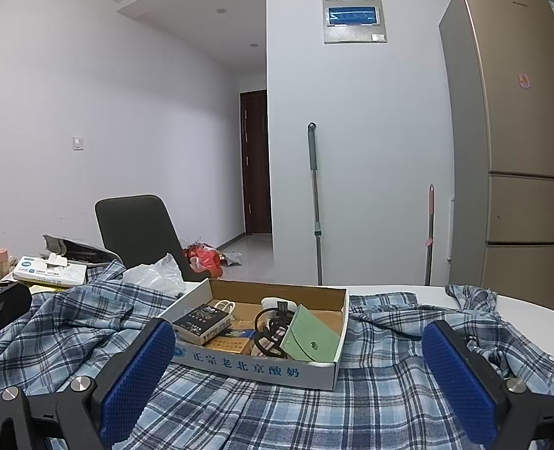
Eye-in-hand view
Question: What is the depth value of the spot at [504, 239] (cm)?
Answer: Roughly 81.8 cm from the viewpoint.

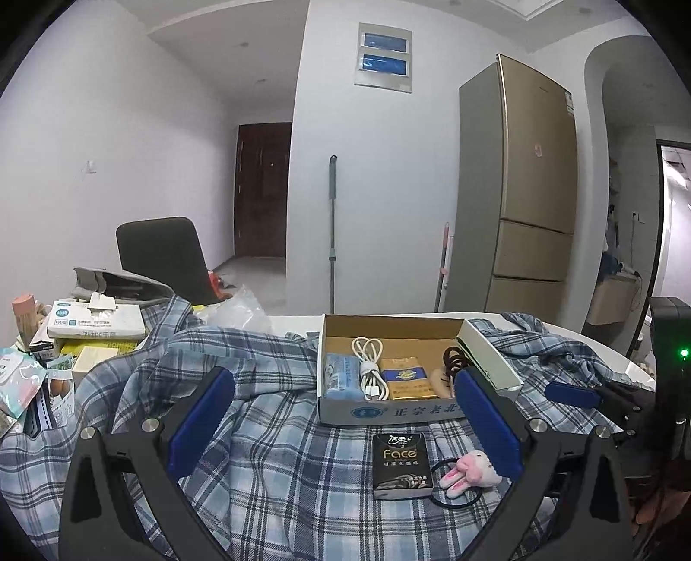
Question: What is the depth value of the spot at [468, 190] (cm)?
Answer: Roughly 122.1 cm from the viewpoint.

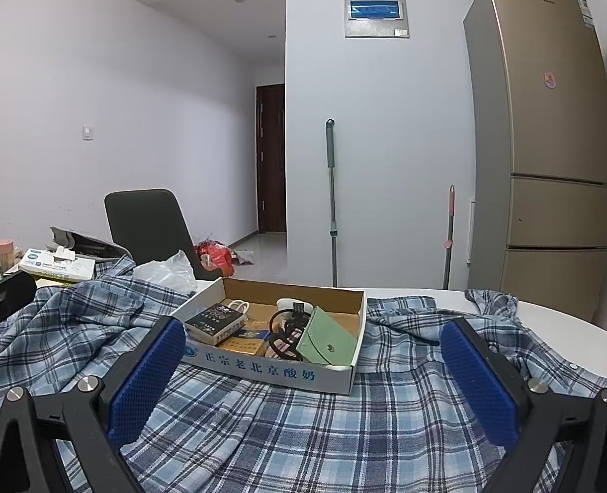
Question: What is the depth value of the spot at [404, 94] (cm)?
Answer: Roughly 127.5 cm from the viewpoint.

